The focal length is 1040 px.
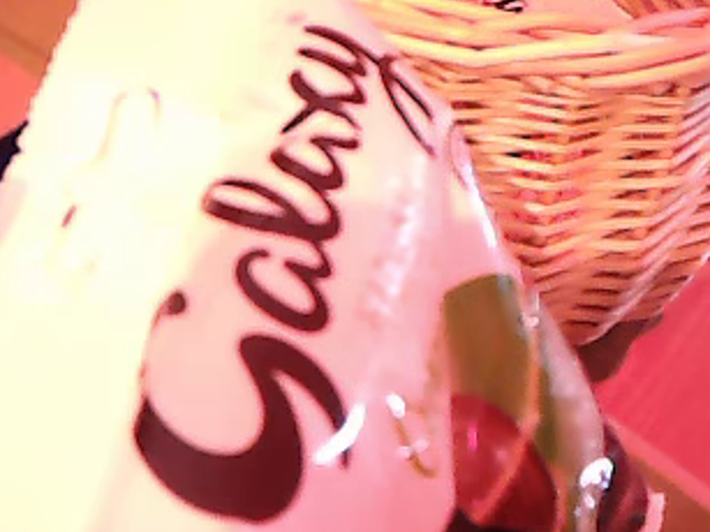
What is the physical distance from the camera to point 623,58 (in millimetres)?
235

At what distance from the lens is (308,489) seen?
10.0 centimetres

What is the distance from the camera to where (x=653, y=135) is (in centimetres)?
24.6

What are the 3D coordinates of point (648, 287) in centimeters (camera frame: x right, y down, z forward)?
(8.1, 0.6, 29.3)

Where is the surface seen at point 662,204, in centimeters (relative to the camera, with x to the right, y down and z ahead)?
(7.6, -1.5, 26.4)

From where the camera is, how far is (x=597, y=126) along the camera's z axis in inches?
9.39

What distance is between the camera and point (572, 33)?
239 millimetres

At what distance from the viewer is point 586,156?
24.3 centimetres

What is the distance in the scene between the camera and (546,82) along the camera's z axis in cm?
23.1

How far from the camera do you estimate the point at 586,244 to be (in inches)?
10.34

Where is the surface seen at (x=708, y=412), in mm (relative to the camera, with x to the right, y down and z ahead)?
(107, 45, 324)

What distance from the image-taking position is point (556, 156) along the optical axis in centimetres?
24.2
